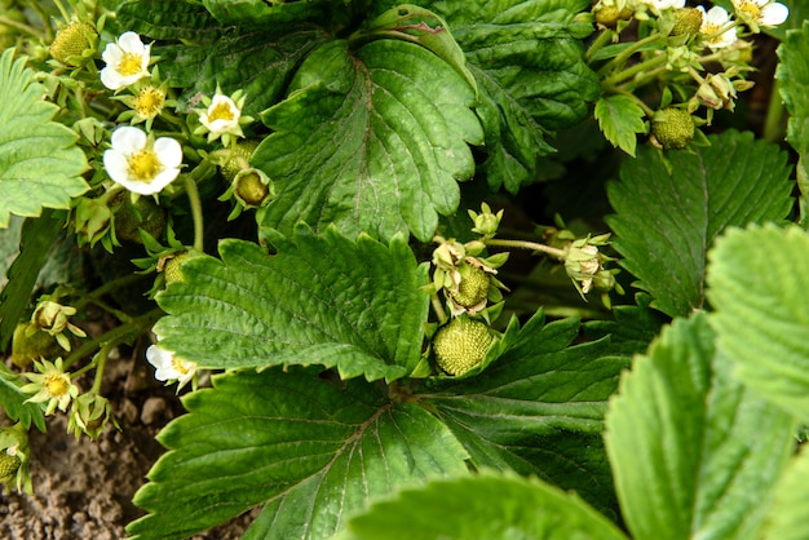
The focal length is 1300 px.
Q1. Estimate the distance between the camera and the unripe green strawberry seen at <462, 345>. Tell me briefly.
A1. 39.4 centimetres, roughly.

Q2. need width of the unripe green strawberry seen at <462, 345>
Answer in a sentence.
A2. My estimate is 1.9 centimetres.

